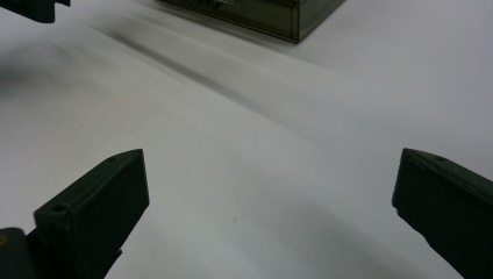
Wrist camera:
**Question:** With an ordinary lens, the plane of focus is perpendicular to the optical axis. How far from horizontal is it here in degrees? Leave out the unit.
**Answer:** 37

